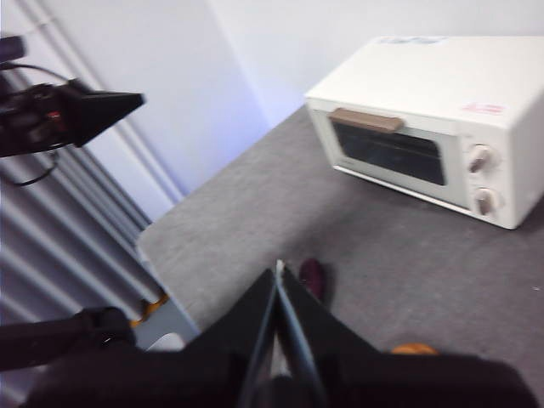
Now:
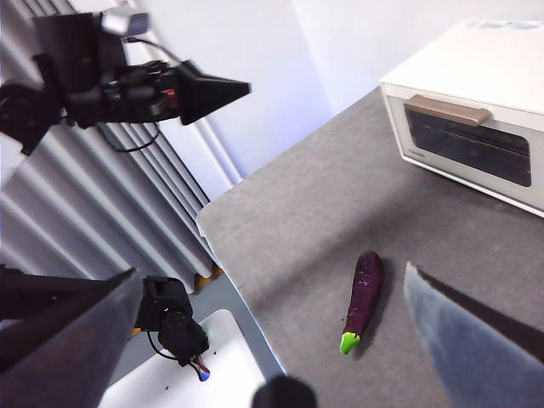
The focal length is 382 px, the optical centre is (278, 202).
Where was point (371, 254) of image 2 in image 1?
[312, 261]
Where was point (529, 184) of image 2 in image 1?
[445, 183]
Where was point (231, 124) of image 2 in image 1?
[169, 144]
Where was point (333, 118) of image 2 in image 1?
[268, 133]
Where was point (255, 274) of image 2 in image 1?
[201, 294]
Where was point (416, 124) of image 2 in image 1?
[343, 135]
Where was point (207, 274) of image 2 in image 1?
[155, 300]
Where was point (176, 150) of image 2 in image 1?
[111, 173]
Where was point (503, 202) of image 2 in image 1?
[426, 202]
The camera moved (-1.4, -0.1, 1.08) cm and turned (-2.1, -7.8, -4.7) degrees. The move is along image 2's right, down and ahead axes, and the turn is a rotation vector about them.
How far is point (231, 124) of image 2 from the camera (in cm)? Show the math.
Same point in image 1: (169, 144)
Lens distortion: small
Corrected for the turn = (169, 144) rotated by (2.1, 7.8, 4.7) degrees = (228, 125)
Shift in x = 228 − 231 = -3 px, too small to triangulate
Depth ≈ 157.0 cm
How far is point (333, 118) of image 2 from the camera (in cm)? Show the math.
Same point in image 1: (268, 133)
Lens distortion: small
Corrected for the turn = (268, 133) rotated by (2.1, 7.8, 4.7) degrees = (327, 119)
Shift in x = 327 − 333 = -6 px, too small to triangulate
Depth ≈ 103.8 cm
